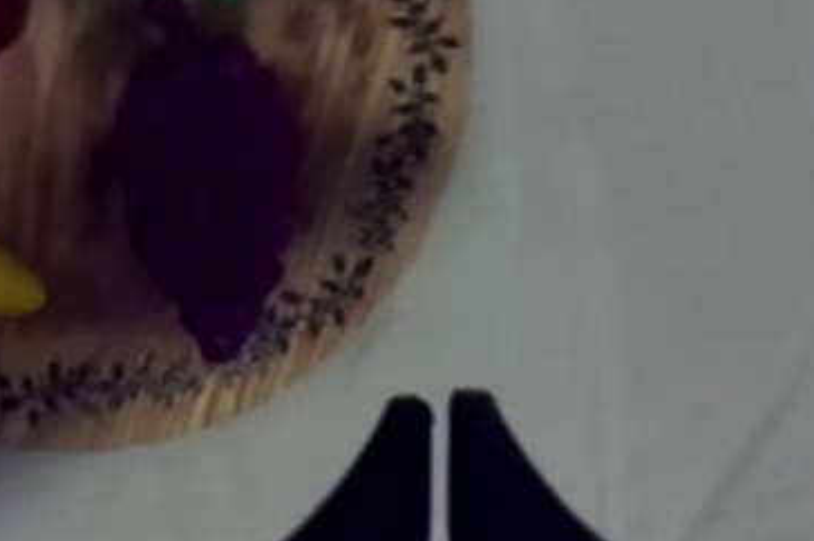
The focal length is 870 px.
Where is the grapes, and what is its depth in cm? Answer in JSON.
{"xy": [213, 188], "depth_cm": 27.1}
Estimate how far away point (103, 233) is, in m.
0.297
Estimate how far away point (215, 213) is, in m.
0.272
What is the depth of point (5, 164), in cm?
28.0
